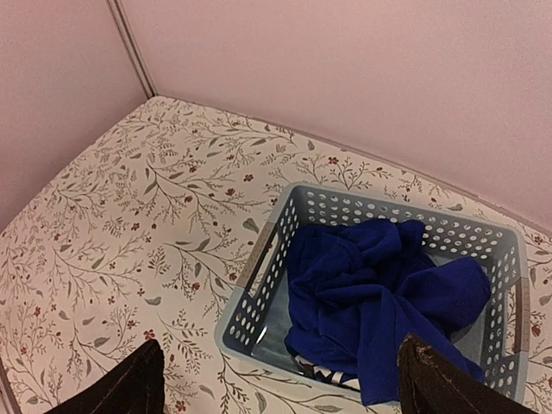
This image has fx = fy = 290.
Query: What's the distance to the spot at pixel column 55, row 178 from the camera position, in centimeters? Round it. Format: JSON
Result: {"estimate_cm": 62}
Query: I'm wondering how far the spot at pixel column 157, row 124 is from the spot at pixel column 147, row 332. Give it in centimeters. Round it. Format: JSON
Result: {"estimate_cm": 51}
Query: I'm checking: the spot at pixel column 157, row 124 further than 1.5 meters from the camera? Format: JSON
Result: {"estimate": false}
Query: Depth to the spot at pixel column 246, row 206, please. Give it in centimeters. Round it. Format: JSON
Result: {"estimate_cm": 45}
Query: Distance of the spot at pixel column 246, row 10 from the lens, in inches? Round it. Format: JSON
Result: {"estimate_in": 17}
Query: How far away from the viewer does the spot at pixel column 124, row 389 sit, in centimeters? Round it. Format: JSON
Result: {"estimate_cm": 6}
